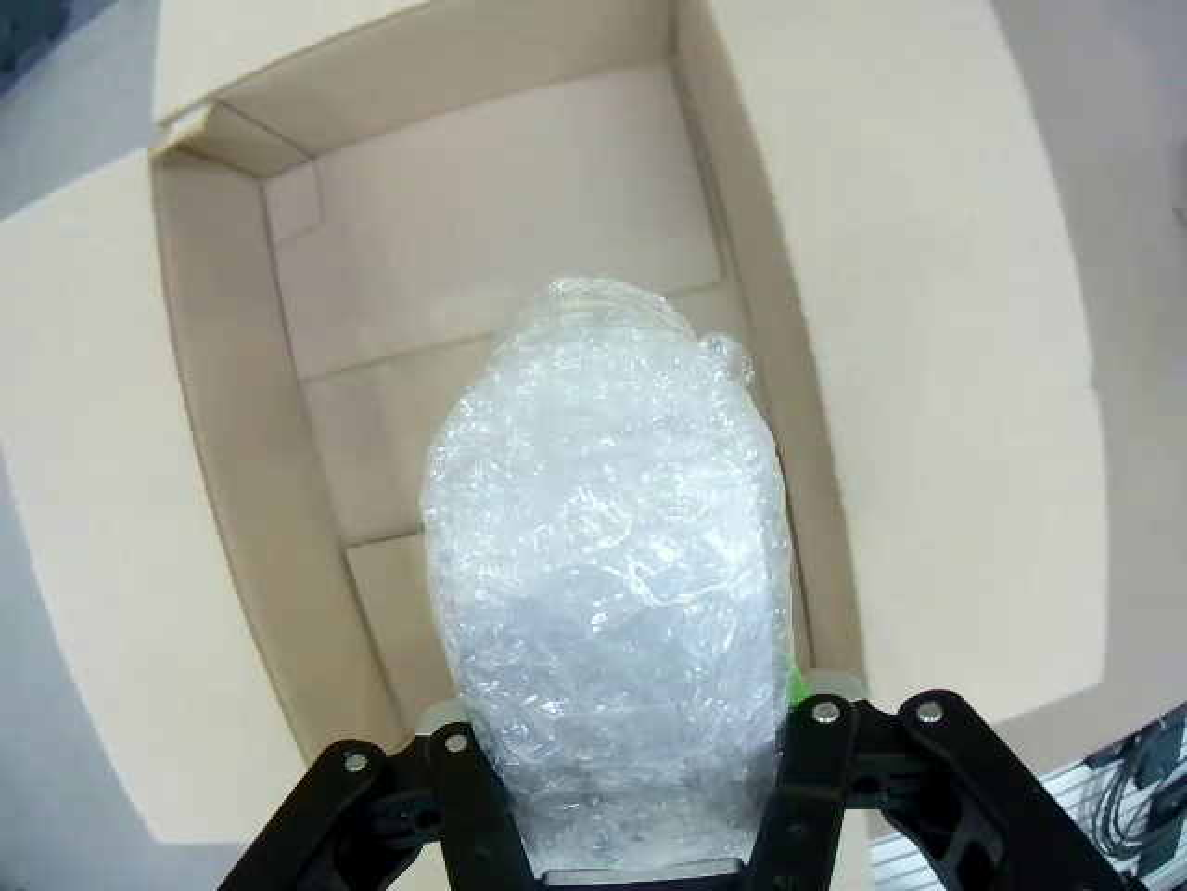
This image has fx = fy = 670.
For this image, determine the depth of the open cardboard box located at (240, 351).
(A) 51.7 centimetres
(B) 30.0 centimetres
(B)
